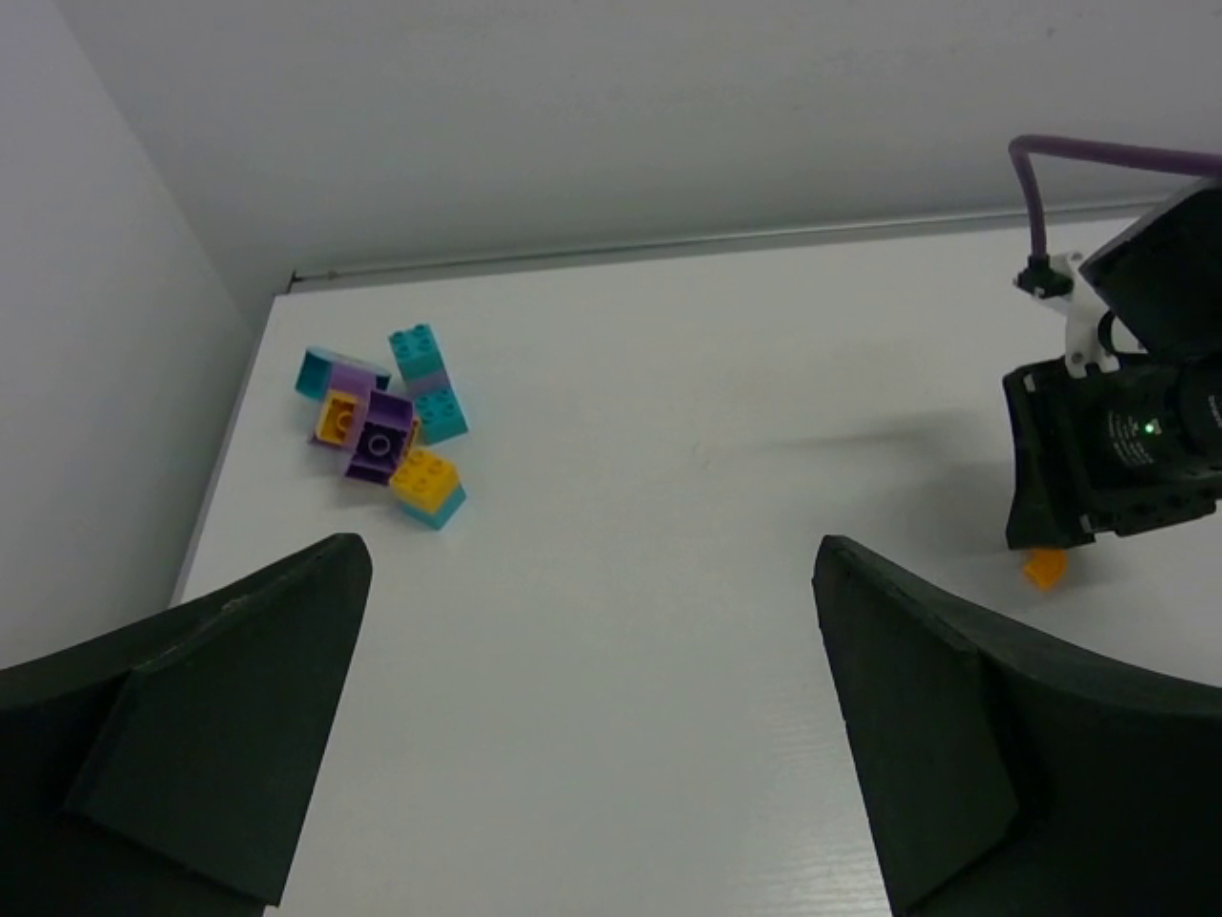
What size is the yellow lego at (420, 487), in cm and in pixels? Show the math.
True size ~ 3.6 cm
Edge pixels: (410, 504), (440, 458)
Size in the image = sqrt((440 - 410)**2 + (504 - 458)**2) = 55 px
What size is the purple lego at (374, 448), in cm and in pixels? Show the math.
True size ~ 5.9 cm
Edge pixels: (367, 479), (388, 394)
Size in the image = sqrt((388 - 367)**2 + (479 - 394)**2) = 88 px
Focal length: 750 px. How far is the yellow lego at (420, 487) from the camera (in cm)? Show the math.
Distance = focal length * true size / size in the image = 750 * 3.6 / 55 = 49.1 cm
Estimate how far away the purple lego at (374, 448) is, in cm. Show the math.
Distance = focal length * true size / size in the image = 750 * 5.9 / 88 = 50.3 cm
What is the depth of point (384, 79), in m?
0.59
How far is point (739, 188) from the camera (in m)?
0.69
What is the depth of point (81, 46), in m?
0.55
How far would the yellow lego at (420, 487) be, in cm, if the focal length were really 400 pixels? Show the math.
Distance = focal length * true size / size in the image = 400 * 3.6 / 55 = 26.2 cm
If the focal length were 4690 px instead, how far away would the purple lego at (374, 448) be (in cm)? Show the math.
Distance = focal length * true size / size in the image = 4690 * 5.9 / 88 = 314.4 cm
